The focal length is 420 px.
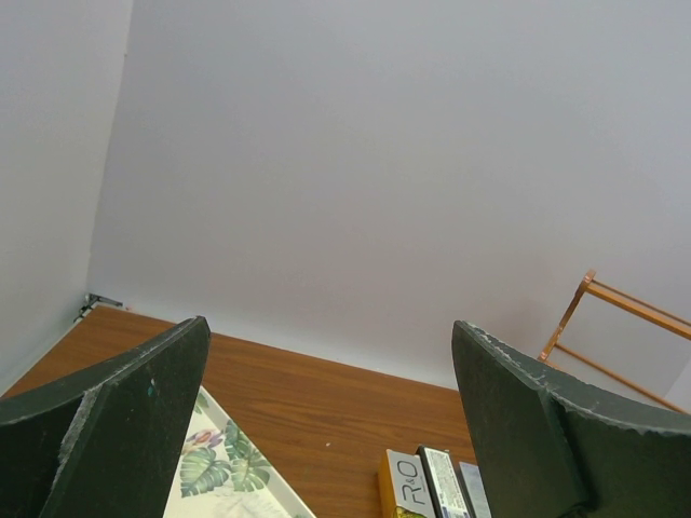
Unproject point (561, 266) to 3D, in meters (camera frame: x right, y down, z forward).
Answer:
(0.390, 0.007, 0.780)

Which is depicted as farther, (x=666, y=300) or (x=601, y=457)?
(x=666, y=300)

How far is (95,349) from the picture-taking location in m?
0.591

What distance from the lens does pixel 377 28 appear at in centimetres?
61.4

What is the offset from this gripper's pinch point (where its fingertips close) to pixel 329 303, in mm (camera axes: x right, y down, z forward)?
(-33, 50, 617)

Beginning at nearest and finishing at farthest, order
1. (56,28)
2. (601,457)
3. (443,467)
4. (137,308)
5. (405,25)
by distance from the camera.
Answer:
1. (601,457)
2. (56,28)
3. (443,467)
4. (405,25)
5. (137,308)

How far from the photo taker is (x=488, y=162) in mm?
699

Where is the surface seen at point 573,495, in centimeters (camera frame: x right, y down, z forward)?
(3.7, 3.9, 7.0)

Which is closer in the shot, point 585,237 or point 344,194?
point 344,194

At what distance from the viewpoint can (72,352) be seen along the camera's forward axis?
0.569m

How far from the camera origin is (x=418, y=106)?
657 millimetres

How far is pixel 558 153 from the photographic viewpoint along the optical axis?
703 mm

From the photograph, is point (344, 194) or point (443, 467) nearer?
point (443, 467)

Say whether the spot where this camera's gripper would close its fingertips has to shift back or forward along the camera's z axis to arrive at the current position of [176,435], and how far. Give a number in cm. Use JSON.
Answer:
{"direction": "back", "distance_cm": 2.7}

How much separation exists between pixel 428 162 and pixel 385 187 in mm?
80

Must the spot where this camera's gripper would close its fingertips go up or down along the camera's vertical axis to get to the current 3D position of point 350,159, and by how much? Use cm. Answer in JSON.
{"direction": "up", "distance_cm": 19.1}

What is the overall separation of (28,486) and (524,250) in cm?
78.7

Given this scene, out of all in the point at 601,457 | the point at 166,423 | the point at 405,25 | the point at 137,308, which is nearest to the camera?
the point at 601,457

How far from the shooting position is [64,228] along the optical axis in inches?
22.89

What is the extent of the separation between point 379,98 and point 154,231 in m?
0.423

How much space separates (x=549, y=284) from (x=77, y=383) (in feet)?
2.705

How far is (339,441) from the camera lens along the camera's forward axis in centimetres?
58.3

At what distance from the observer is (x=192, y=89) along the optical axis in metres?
0.622

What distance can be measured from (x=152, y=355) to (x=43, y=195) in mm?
530

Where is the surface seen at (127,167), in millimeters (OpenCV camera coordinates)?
(-351, -148, 653)

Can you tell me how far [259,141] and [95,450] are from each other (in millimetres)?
624

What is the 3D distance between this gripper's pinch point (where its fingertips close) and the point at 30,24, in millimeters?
475
